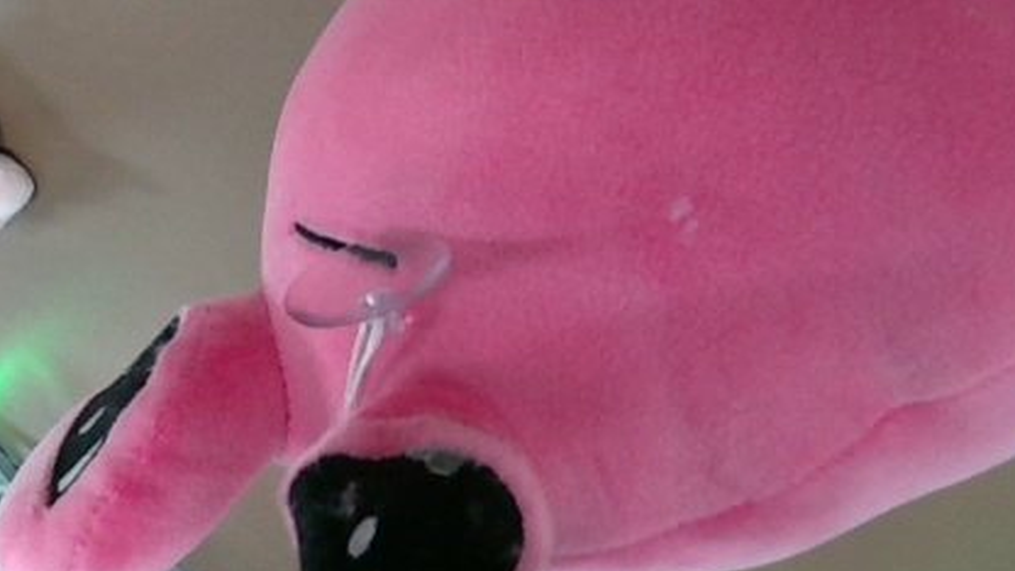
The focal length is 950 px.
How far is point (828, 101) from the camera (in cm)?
14.2
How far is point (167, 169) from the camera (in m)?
0.47
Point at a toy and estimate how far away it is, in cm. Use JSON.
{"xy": [716, 176], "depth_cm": 14.5}
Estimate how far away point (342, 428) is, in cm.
12.5
